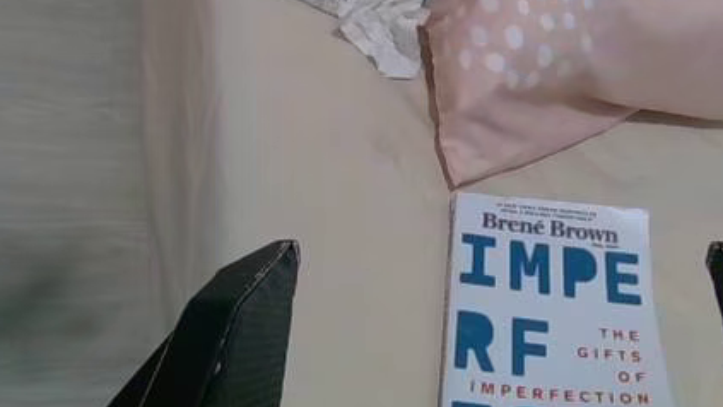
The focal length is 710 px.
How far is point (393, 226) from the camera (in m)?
0.51
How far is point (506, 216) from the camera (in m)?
0.53
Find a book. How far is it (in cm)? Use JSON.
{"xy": [549, 342], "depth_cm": 48.0}
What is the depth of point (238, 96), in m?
0.51
